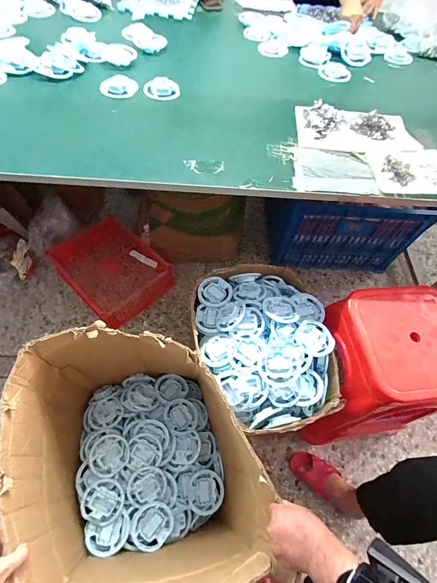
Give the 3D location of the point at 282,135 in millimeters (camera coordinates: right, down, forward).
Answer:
(188, -457, 868)

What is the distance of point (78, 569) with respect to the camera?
2.161 feet

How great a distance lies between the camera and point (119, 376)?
3.184 feet

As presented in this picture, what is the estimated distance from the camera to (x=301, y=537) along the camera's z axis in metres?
0.444

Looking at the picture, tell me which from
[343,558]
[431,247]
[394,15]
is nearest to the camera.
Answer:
[343,558]

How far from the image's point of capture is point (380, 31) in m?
1.092

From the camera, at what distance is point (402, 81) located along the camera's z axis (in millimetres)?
1067

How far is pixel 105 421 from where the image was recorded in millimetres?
907

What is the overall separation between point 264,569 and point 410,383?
1.693ft

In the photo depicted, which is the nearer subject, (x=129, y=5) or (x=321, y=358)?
(x=321, y=358)

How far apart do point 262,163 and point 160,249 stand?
0.828m

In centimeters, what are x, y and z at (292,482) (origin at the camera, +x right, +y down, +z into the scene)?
(27.2, 70.0, 108.6)

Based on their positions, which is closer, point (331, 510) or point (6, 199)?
point (331, 510)

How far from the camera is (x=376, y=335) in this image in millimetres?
797

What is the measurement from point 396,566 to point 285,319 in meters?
0.537

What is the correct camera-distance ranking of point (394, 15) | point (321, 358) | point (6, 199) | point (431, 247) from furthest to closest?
point (431, 247) → point (6, 199) → point (394, 15) → point (321, 358)

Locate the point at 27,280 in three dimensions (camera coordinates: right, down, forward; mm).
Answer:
(-917, -54, 1422)

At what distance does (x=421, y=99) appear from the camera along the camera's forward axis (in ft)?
3.593

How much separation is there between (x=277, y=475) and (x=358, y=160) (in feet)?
3.493

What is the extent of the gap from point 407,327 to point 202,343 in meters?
0.578

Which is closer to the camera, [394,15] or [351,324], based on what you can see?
[351,324]

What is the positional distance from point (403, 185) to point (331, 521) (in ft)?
3.666

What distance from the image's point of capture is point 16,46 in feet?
2.995
